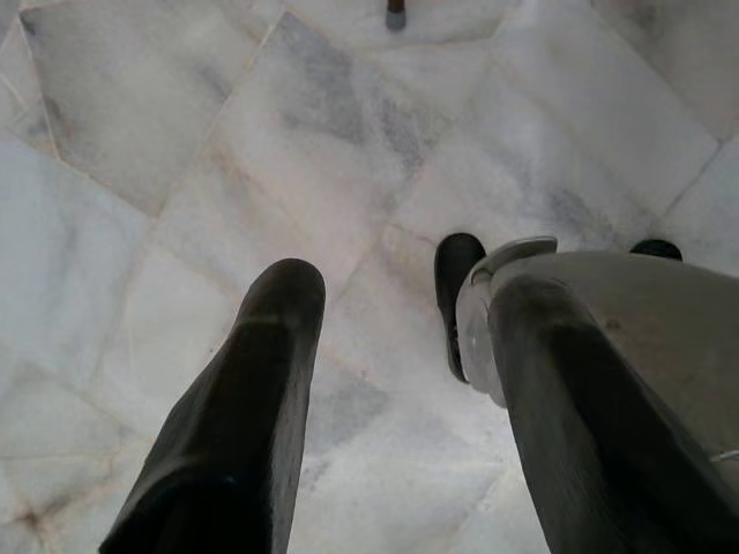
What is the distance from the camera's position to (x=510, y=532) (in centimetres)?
63.5

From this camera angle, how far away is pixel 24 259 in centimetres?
67.9

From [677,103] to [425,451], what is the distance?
0.554m

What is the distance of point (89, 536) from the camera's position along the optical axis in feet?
2.323

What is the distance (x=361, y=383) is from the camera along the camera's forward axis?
0.641 meters

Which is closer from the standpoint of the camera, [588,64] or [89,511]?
[588,64]

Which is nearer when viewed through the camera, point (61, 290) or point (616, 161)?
point (616, 161)

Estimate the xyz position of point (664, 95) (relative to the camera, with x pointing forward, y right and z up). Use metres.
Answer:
(0.582, 0.368, 0.224)

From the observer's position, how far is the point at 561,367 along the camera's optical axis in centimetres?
6.8

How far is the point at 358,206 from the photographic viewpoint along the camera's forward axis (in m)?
0.625

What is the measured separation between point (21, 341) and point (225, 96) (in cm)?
47.2

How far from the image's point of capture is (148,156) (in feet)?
2.120

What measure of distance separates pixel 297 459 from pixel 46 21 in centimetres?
80.8

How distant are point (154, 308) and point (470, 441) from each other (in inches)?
18.80

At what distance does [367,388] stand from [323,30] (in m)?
0.479

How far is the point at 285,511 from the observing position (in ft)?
0.234

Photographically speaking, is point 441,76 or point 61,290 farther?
point 61,290

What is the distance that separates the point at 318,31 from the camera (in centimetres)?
61.1

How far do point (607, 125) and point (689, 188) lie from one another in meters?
0.131

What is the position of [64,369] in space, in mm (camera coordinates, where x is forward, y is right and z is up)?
(688, -452, -141)

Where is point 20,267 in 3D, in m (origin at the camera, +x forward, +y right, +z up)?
(0.681, -0.511, 0.010)
